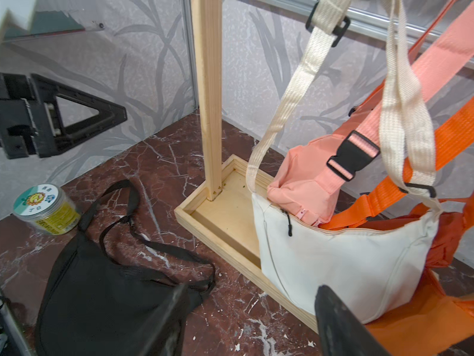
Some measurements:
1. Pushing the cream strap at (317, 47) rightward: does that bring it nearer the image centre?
no
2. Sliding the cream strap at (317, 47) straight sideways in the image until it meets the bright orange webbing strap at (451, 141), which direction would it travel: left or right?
right
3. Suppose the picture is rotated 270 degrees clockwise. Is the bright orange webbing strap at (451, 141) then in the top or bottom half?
top
